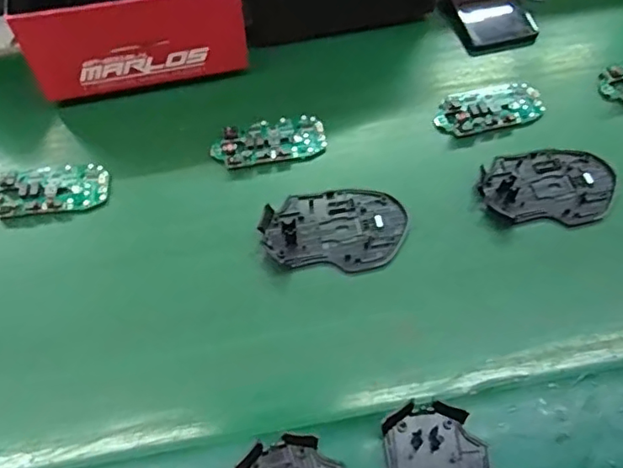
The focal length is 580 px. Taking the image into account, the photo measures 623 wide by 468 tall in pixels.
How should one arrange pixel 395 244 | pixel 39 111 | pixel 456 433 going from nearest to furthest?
pixel 456 433 → pixel 395 244 → pixel 39 111

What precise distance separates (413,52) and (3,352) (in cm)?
45.0

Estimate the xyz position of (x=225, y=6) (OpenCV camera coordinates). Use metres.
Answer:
(-0.072, -0.190, 0.480)

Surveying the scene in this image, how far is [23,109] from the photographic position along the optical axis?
53.5 cm

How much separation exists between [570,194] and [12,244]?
1.510ft

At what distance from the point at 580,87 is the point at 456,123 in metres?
0.135

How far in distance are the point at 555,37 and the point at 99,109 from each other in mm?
447

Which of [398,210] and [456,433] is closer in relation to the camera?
[456,433]

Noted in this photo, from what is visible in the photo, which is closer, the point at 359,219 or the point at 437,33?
the point at 359,219

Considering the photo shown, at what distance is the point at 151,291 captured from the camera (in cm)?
46.0

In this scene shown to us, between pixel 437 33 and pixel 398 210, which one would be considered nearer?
pixel 398 210

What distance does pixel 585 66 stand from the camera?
558mm

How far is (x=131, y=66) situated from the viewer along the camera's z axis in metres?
0.513

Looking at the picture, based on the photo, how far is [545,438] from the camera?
38.2 cm

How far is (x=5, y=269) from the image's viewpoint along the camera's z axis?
46.3cm

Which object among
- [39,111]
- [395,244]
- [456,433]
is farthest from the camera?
[39,111]

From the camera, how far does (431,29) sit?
22.88 inches

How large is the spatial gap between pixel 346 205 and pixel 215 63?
0.186 m

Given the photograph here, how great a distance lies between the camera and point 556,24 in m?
0.585

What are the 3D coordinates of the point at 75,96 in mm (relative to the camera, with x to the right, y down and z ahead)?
(-214, -125, 521)

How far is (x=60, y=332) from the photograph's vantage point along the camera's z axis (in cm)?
45.1

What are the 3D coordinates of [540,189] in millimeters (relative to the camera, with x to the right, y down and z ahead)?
(192, -37, 481)

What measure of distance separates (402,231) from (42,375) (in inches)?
11.81
